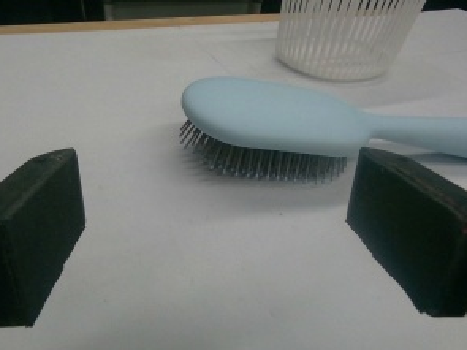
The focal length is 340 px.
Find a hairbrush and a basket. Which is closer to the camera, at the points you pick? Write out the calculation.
Hairbrush: pixel (309, 121), depth ≈ 19.9 cm
Basket: pixel (344, 35), depth ≈ 30.7 cm
Comparison: 19.9 < 30.7
Closer to the camera: hairbrush
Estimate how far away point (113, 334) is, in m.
0.137
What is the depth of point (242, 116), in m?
0.188
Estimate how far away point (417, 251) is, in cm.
7.9
